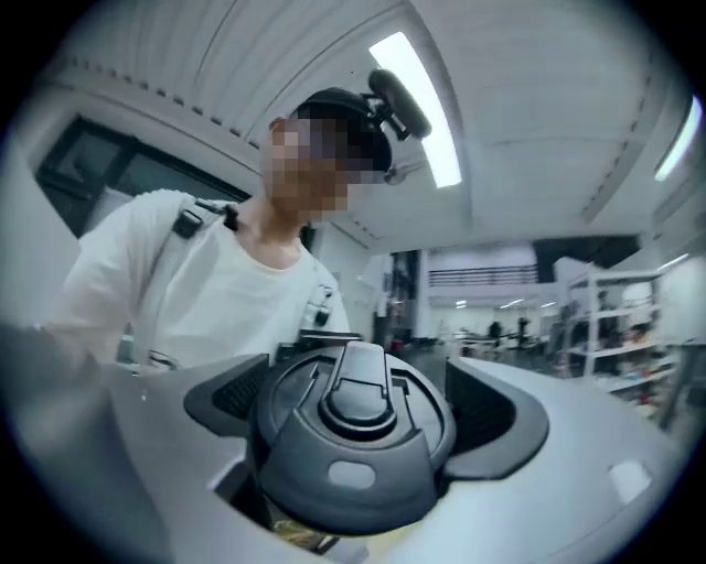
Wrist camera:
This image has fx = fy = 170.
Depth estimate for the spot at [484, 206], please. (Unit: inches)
~65.0 inches
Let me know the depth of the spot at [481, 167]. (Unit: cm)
~116.6 centimeters
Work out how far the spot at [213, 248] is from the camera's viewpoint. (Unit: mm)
~233 millimeters
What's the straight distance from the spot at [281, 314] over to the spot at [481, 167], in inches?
~75.9 inches
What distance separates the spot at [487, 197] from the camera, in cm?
~150.7 centimeters
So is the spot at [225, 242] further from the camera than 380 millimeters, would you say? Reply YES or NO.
NO
